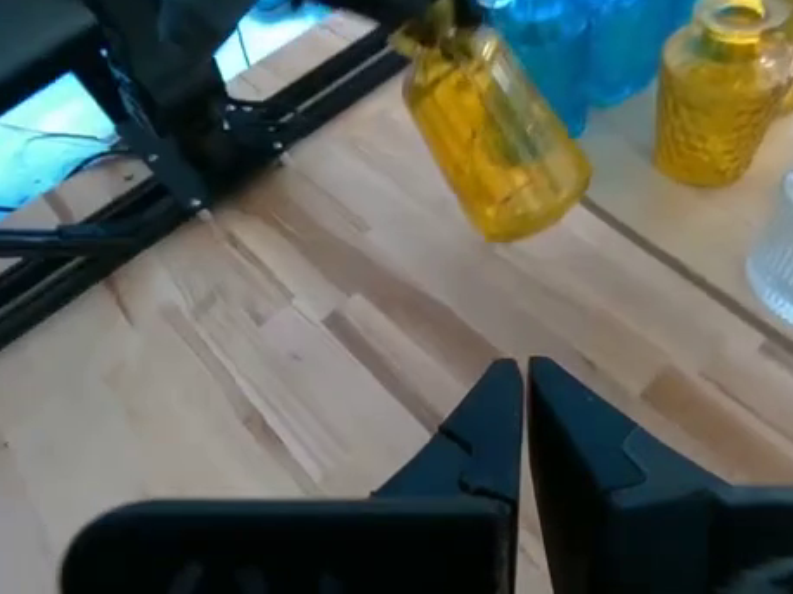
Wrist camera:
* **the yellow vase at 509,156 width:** 5.6cm.
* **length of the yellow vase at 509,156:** 11.0cm.
